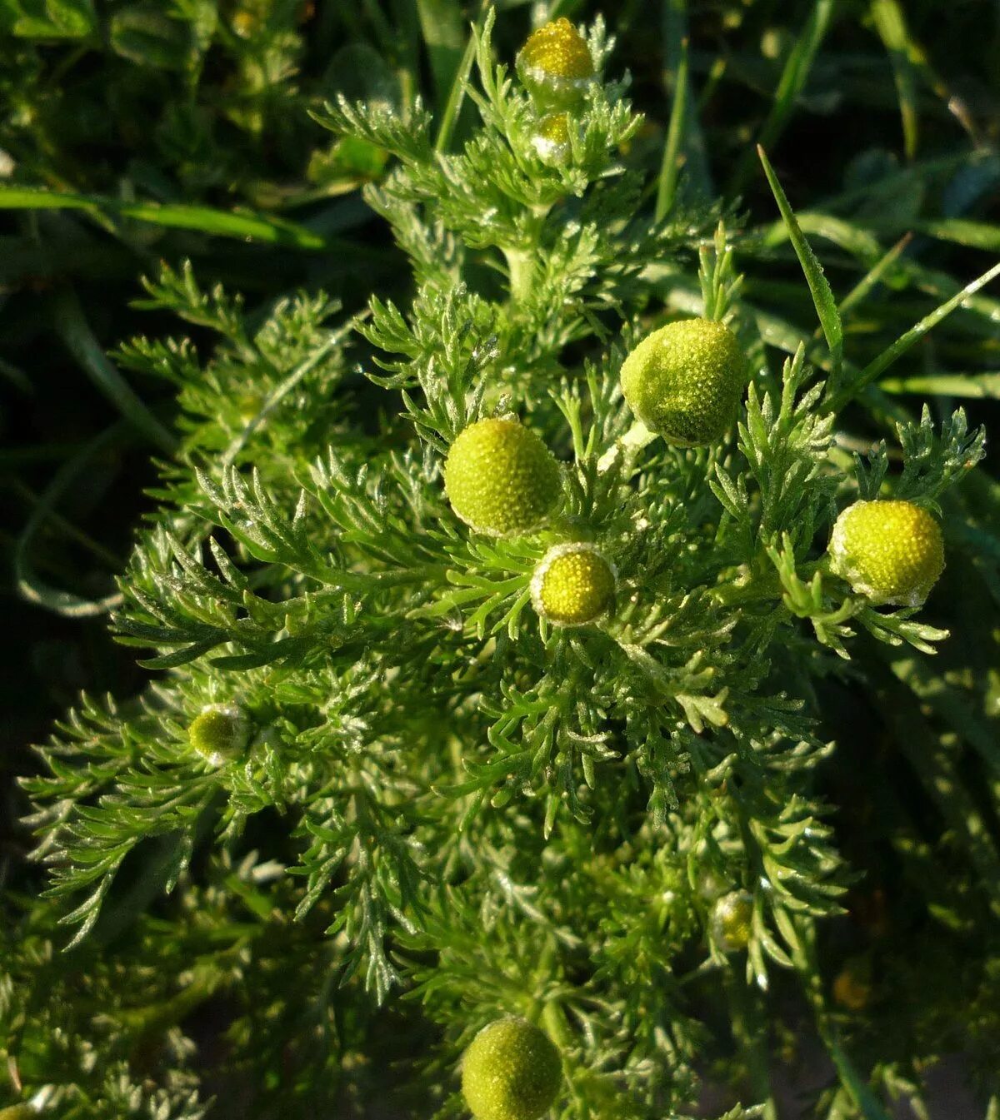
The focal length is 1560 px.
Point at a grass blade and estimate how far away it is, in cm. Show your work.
Position in the image: (811, 272)
Edges: (759, 146), (837, 375)
Apparent span = sqrt((837 - 759)^2 + (375 - 146)^2) = 242 px
Actual span: about 1.7 cm
Depth = focal length * actual span / apparent span = 1560 * 1.7 / 242 = 11.0 cm
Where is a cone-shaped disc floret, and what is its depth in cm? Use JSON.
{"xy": [686, 380], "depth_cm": 10.1}
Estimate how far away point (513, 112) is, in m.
0.117
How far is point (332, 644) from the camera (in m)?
0.109
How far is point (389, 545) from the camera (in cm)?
11.0
